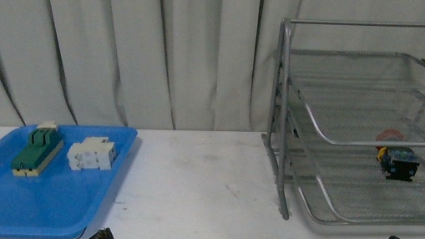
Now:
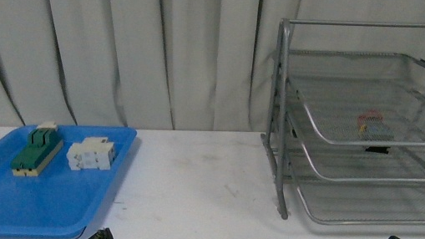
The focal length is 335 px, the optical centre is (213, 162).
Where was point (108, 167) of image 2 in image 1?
[108, 167]
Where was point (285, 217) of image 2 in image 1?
[286, 218]
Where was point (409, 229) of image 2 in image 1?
[412, 229]
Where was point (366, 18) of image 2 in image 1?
[368, 18]
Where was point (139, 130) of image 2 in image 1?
[139, 130]
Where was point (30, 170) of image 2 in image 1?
[30, 170]
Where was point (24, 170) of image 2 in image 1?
[24, 170]
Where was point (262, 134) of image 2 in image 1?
[263, 134]
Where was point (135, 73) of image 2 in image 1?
[136, 72]
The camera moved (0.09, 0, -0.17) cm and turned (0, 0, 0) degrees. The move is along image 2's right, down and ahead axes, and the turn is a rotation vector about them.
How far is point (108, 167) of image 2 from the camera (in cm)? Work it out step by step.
In image 1: (108, 167)
Lens distortion: small
With the camera's turn undone = (108, 167) rotated by (0, 0, 0) degrees = (108, 167)
Disparity in x = 108 - 108 = 0 px, too small to triangulate
Depth ~ 60.7 cm
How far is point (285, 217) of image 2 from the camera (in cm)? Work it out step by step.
In image 1: (286, 218)
Lens distortion: small
With the camera's turn undone = (286, 218) rotated by (0, 0, 0) degrees = (286, 218)
Disparity in x = 286 - 285 = 1 px, too small to triangulate
Depth ~ 49.9 cm
